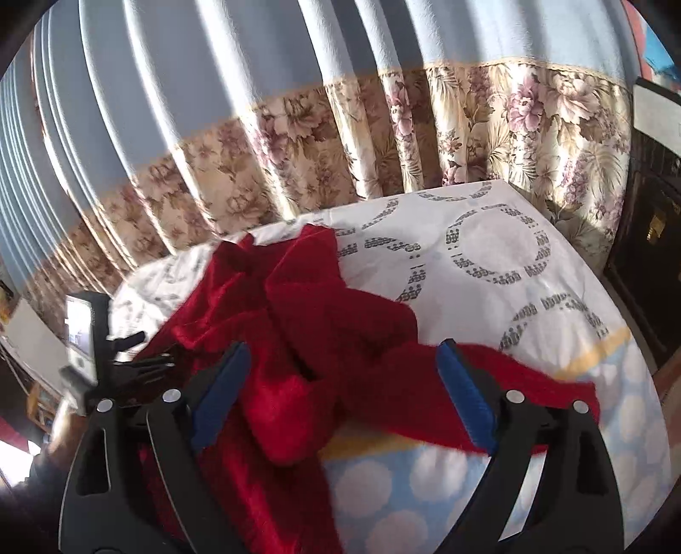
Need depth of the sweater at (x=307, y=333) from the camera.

0.214 m

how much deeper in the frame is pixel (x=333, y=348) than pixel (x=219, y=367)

0.120 m

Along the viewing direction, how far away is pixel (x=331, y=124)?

0.605 m

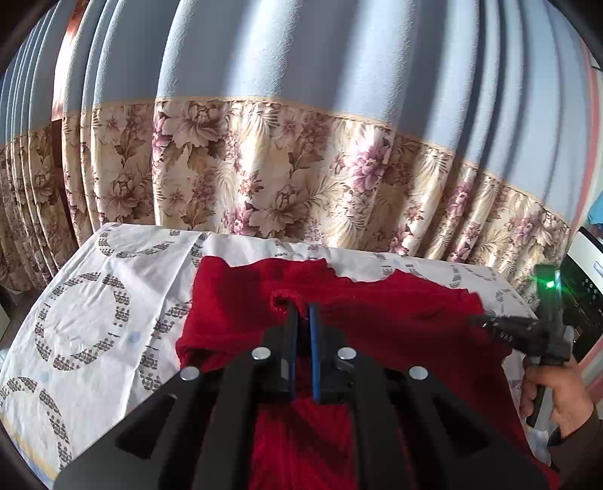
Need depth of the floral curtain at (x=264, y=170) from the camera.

0.460 m

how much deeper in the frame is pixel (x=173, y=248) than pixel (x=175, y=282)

0.061 m

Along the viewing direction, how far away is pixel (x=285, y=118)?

0.421 m

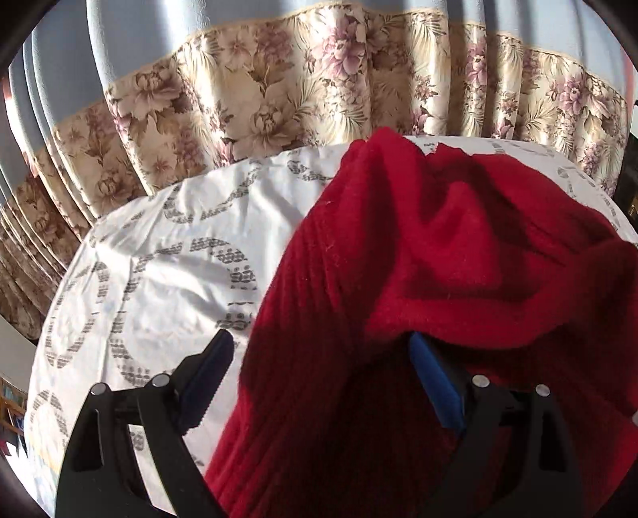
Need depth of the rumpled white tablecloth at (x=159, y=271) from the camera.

0.213 m

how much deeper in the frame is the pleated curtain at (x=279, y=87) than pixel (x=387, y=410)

0.324 m

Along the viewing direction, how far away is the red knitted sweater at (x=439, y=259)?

0.113 m

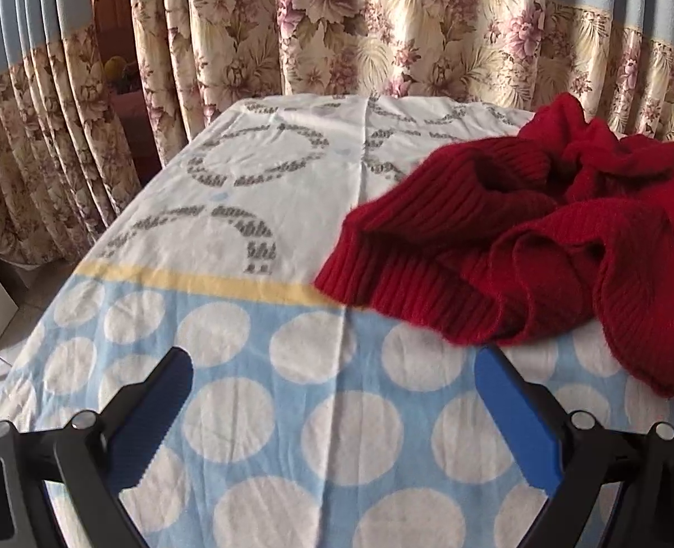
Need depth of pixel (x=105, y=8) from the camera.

1.762 m

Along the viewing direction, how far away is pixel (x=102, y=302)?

0.209 m

